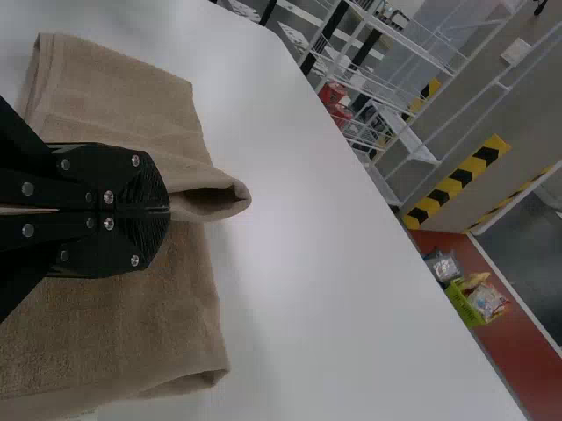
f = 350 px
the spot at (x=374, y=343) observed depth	38.1 centimetres
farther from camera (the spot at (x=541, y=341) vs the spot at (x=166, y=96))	The spot at (x=541, y=341)
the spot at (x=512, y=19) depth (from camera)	195.1 centimetres
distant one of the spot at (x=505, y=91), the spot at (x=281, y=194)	The spot at (x=505, y=91)
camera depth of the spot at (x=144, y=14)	64.4 centimetres
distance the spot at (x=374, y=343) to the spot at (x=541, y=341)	267.1 centimetres
